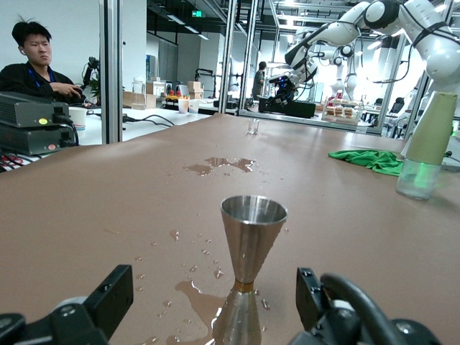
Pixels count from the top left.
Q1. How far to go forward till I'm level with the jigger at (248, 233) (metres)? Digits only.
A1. 0.015

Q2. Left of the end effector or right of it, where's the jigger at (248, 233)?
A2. right

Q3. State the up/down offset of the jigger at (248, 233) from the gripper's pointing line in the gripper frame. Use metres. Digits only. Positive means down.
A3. -0.024

